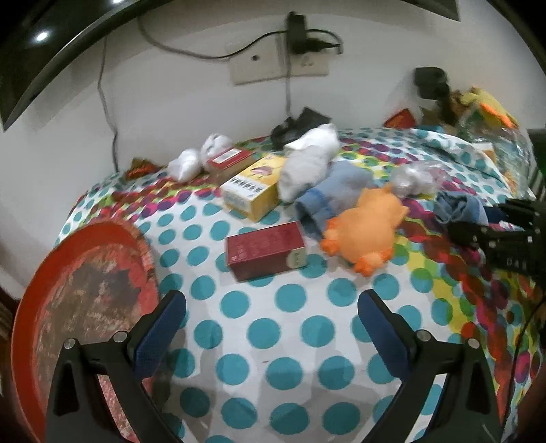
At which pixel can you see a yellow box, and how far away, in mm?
(254, 191), 209 mm

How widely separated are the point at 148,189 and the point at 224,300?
26.5 centimetres

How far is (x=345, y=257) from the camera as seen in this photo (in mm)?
150

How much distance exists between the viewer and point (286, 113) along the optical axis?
0.35m

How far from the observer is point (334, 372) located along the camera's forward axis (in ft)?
0.37

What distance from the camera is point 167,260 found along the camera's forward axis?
0.659 ft

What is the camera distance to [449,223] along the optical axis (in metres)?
0.15

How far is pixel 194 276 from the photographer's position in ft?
0.60

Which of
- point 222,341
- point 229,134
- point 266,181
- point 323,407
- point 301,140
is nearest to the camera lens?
point 323,407

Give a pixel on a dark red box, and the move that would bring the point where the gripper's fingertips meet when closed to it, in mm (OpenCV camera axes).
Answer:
(266, 250), offset (-4, -20, 27)

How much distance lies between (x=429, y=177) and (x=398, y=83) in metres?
0.28

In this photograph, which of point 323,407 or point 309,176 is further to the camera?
point 309,176

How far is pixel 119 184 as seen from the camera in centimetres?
32.9

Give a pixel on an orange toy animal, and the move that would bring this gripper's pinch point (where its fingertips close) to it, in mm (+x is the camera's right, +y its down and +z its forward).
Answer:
[367, 227], offset (69, -38, 10)

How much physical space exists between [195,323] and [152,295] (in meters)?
0.04

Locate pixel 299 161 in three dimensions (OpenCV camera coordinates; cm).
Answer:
(2.6, -6.8, 19.2)

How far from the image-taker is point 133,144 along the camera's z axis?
0.33 metres

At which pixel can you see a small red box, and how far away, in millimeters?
(229, 160), 237 millimeters

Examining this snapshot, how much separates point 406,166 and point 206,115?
1.092 ft

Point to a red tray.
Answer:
[82,307]

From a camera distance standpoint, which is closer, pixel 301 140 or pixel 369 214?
pixel 369 214

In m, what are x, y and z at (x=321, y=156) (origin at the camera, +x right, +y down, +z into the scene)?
(0.050, -0.077, 0.200)
